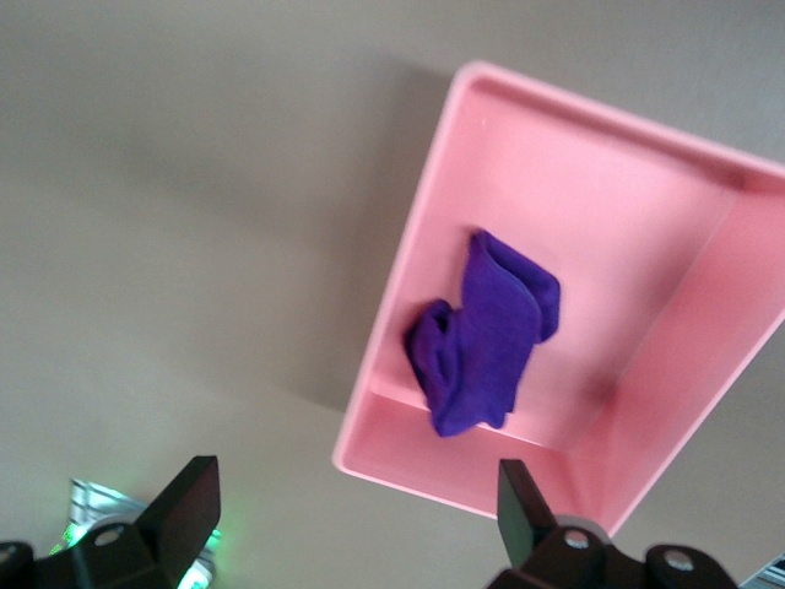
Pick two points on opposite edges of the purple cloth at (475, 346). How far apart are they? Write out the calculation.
True span ≈ 15.3 cm
Edge pixels: (431, 413), (533, 261)
Apparent span = sqrt((533 - 431)^2 + (413 - 261)^2) = 183 px
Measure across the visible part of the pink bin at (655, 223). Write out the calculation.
True span ≈ 23.7 cm
Edge pixels: (396, 261), (739, 371)
Apparent span = sqrt((739 - 396)^2 + (371 - 261)^2) = 360 px
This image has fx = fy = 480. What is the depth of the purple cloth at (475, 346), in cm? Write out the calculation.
Depth = focal length * true span / apparent span = 480 * 15.3 / 183 = 40.1 cm
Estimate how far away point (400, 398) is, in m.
0.48
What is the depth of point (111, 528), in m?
0.11
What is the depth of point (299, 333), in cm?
46.4
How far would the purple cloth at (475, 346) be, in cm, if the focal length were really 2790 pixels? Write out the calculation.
Depth = focal length * true span / apparent span = 2790 * 15.3 / 183 = 233.3 cm
